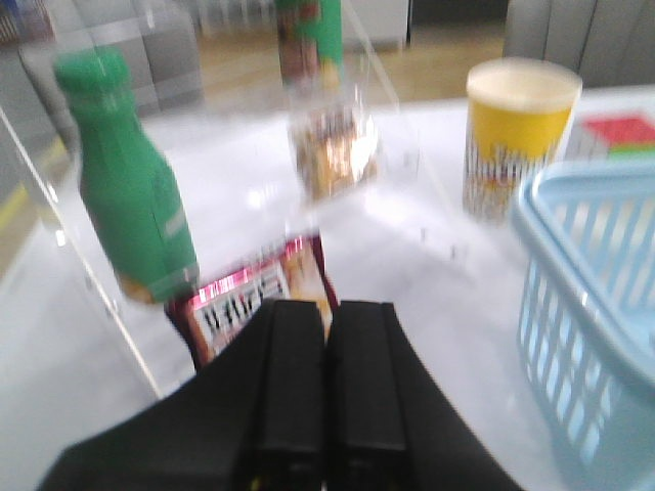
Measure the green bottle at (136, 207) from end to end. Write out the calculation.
Actual span ≈ 18.8 cm
Edge pixels: (72, 53), (173, 295)
Span in pixels = √((173 − 72)² + (295 − 53)²) = 262 px
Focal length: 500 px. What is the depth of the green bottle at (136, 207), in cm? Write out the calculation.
Distance = focal length × actual span ÷ span in pixels = 500 × 18.8 ÷ 262 = 35.9 cm
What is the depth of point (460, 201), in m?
0.682
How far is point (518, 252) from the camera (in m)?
0.597
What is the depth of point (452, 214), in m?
0.659
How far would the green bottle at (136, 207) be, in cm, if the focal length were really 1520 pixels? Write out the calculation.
Distance = focal length × actual span ÷ span in pixels = 1520 × 18.8 ÷ 262 = 109.1 cm
